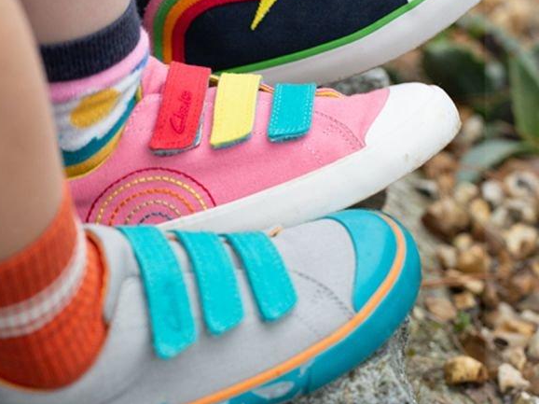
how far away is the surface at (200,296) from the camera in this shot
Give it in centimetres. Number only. 62.0
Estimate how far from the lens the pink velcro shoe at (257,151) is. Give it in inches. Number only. 26.8
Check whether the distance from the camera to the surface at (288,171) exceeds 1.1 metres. no
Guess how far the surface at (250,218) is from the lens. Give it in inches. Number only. 26.5
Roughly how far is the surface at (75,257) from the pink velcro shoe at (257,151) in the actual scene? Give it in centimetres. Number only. 11.2
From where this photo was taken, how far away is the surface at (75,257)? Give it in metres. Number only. 0.596
